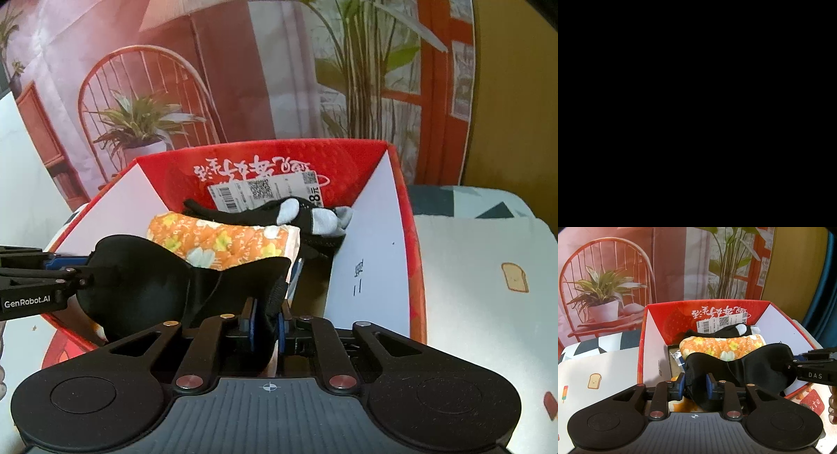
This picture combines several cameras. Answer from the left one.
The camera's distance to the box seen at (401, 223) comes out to 14.7 cm.
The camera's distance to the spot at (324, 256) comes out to 27.1 cm.
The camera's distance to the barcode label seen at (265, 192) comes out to 28.8 cm.
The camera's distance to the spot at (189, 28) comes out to 34.8 cm.
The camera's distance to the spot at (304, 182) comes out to 26.4 cm.
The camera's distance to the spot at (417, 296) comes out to 10.6 cm.
